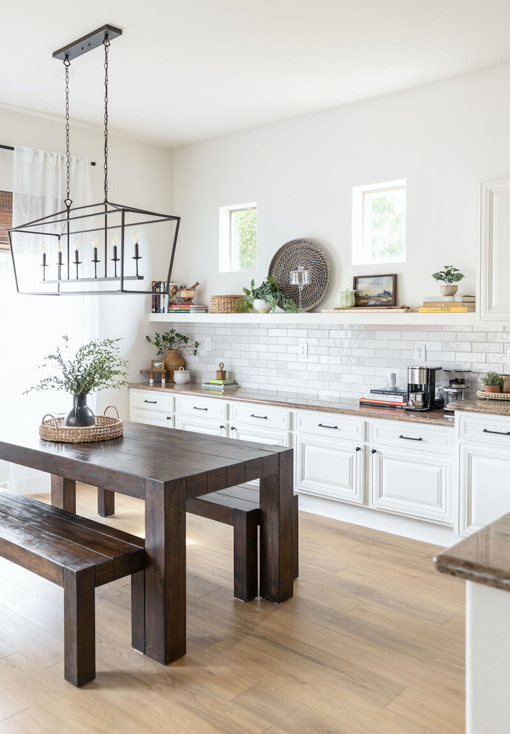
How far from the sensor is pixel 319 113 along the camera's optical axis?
486cm

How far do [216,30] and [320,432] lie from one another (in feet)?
8.54

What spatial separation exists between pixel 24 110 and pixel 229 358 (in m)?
2.59

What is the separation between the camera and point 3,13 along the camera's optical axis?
3248 mm

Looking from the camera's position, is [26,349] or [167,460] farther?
[26,349]

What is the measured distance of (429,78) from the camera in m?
4.14

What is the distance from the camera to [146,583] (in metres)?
2.65

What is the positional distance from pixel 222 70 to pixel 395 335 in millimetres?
2168

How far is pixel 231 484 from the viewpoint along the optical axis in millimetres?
2902

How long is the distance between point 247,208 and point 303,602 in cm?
352

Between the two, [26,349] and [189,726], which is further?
[26,349]

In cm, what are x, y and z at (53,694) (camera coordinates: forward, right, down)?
(239, -77, 125)

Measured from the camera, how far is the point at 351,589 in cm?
334

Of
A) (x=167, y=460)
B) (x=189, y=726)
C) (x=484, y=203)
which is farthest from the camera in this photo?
(x=484, y=203)

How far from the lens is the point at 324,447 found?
4418 mm

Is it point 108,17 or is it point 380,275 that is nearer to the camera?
point 108,17

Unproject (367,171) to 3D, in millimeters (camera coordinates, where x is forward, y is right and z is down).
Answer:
(4613, 830, -1444)

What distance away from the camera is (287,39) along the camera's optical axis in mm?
3543

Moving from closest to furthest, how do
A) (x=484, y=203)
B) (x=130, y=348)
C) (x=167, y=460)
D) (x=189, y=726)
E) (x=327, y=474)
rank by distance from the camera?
(x=189, y=726) → (x=167, y=460) → (x=484, y=203) → (x=327, y=474) → (x=130, y=348)

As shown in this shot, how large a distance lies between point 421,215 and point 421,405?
52.3 inches

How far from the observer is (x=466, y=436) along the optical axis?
12.0 feet

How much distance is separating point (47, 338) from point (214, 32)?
2670 millimetres

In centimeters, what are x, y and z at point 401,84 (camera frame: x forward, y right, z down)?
(426, 100, -192)
